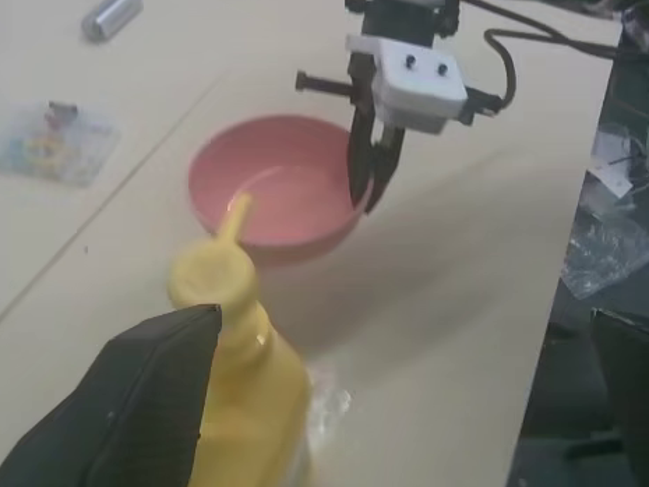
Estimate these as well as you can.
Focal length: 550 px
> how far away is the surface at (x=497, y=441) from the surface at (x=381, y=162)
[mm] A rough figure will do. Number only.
196
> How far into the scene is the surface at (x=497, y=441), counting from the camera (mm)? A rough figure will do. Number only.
346
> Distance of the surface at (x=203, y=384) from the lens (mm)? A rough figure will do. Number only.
91
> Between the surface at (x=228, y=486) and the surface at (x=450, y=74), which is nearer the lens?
surface at (x=228, y=486)
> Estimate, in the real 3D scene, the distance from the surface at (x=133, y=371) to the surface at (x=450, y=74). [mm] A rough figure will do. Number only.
255
